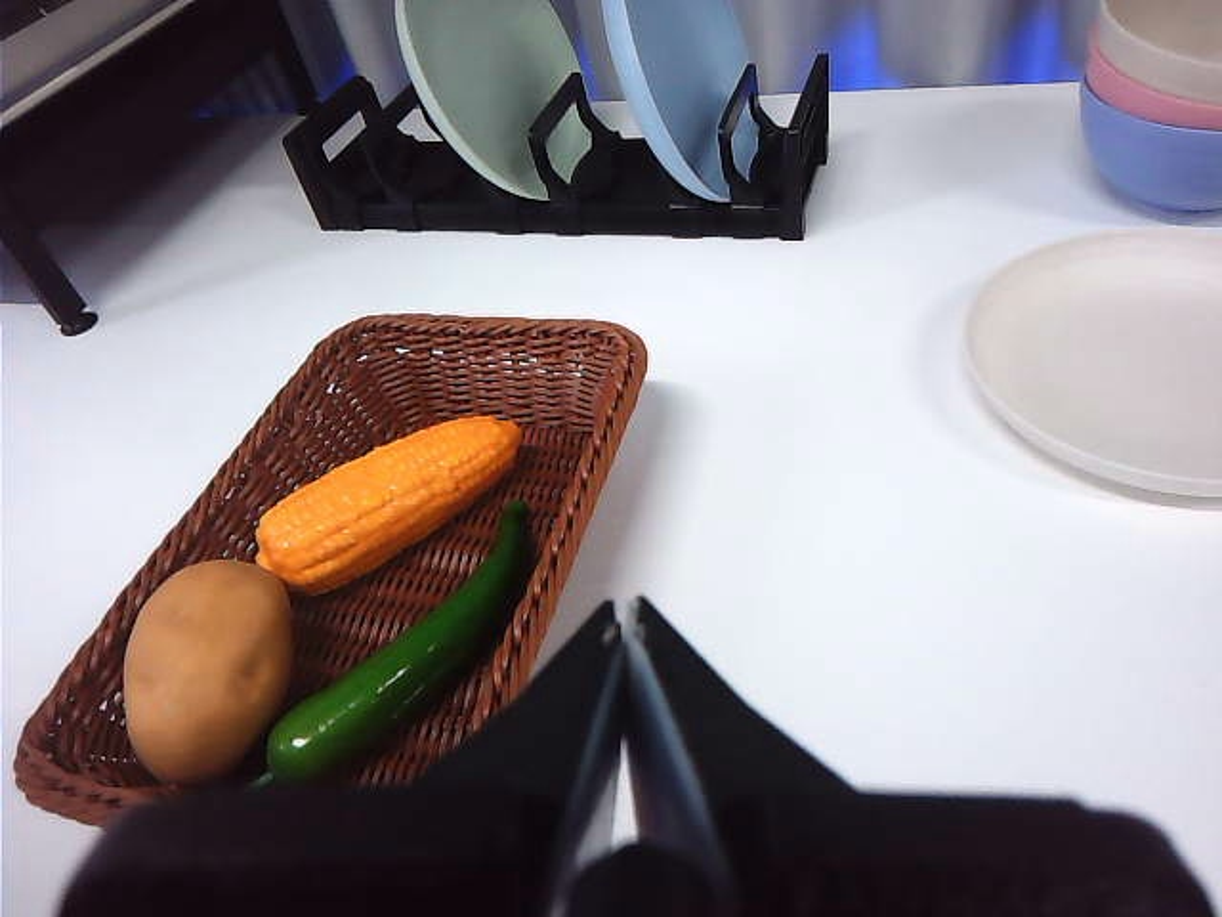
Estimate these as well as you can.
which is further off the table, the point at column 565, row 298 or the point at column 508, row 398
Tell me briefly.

It's the point at column 508, row 398.

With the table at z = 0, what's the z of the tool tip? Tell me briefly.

The drop is 22.9 cm.

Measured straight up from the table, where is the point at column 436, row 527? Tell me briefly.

Its height is 2.5 cm.

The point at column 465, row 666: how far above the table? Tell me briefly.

It's 2.6 cm up.

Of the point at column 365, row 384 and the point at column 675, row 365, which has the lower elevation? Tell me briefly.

It's the point at column 675, row 365.

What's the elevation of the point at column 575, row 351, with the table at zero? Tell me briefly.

Its height is 5.5 cm.

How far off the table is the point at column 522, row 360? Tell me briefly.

Its height is 4.7 cm.

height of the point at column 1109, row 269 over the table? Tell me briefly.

It's 1.5 cm up.

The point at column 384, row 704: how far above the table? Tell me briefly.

It's 4.4 cm up.

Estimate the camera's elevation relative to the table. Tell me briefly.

It's 33.6 cm up.

